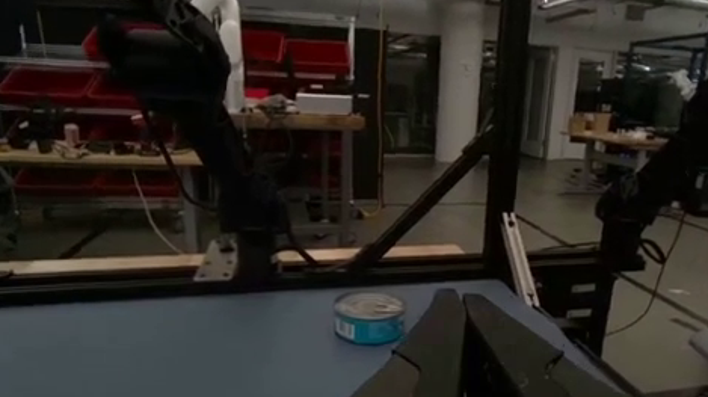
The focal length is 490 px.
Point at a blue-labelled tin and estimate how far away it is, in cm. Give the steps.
Pixel: (370, 311)
Edge pixels: (335, 319), (402, 319)
Size in pixels = 402 - 335 = 67 px
Real size ≈ 7.6 cm
Depth = focal length · real size / size in pixels = 490 · 7.6 / 67 = 55.6 cm
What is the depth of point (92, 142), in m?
2.752
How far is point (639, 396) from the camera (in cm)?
47.2
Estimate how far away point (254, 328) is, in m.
0.577
